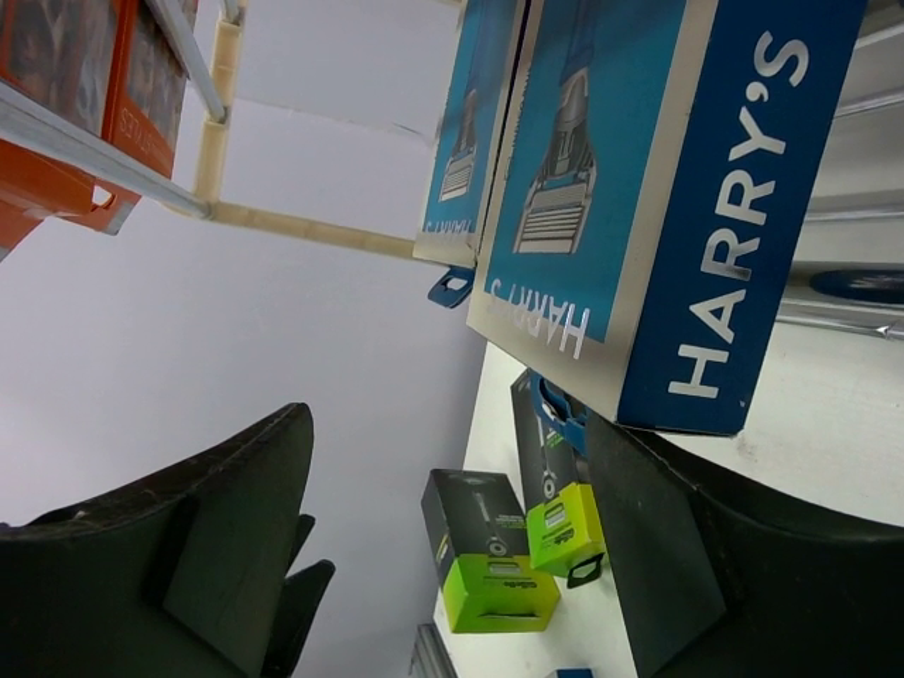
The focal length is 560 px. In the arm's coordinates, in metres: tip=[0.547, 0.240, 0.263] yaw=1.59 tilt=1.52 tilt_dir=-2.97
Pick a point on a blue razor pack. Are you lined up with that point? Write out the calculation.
Blue razor pack: at (670, 120)
Spot straight below the gripper: (528, 420)
Offset right in the image ≈ 0.075 m
Offset up in the image ≈ 0.037 m
Image right, in the arm's axes = (cos(yaw), sin(yaw)) = (cos(1.59), sin(1.59)) = (-0.019, 1.000)
Image up, in the arm's axes = (-sin(yaw), cos(yaw)) = (-1.000, -0.019)
Move = offset right × image right + offset up × image up = 0.075 × (-0.019, 1.000) + 0.037 × (-1.000, -0.019) = (-0.038, 0.074) m
Target = tip + move = (0.547, 0.240) + (-0.038, 0.074) = (0.509, 0.314) m
Distance to move = √((-0.038)² + 0.074²) = 0.083 m
Lined up (within 0.02 m)? 0.083 ≥ 0.02, so no
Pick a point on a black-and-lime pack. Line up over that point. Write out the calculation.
Black-and-lime pack: at (567, 543)
Spot straight below the gripper: (528, 420)
Offset right in the image ≈ -0.274 m, ignoring height (the point only appears right of the landing spot because of the viewpoint)
Offset up in the image ≈ 0.026 m, ignoring height (the point only appears below the landing spot because of the viewpoint)
Image right, in the arm's axes = (cos(yaw), sin(yaw)) = (cos(1.59), sin(1.59)) = (-0.019, 1.000)
Image up, in the arm's axes = (-sin(yaw), cos(yaw)) = (-1.000, -0.019)
Move = offset right × image right + offset up × image up = -0.274 × (-0.019, 1.000) + 0.026 × (-1.000, -0.019) = (-0.021, -0.274) m
Target = tip + move = (0.547, 0.240) + (-0.021, -0.274) = (0.526, -0.034) m
Distance to move = √((-0.021)² + (-0.274)²) = 0.275 m
Already lined up (within 0.02 m)? 0.275 ≥ 0.02, so no
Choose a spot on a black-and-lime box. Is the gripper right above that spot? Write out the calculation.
Black-and-lime box: at (495, 593)
Spot straight below the gripper: (528, 420)
Offset right in the image ≈ -0.387 m
Offset up in the image ≈ 0.000 m
Image right, in the arm's axes = (cos(yaw), sin(yaw)) = (cos(1.59), sin(1.59)) = (-0.019, 1.000)
Image up, in the arm's axes = (-sin(yaw), cos(yaw)) = (-1.000, -0.019)
Move = offset right × image right + offset up × image up = -0.387 × (-0.019, 1.000) + 0.000 × (-1.000, -0.019) = (0.007, -0.387) m
Target = tip + move = (0.547, 0.240) + (0.007, -0.387) = (0.554, -0.147) m
Distance to move = √(0.007² + (-0.387)²) = 0.387 m
Lined up (within 0.02 m)? 0.387 ≥ 0.02, so no
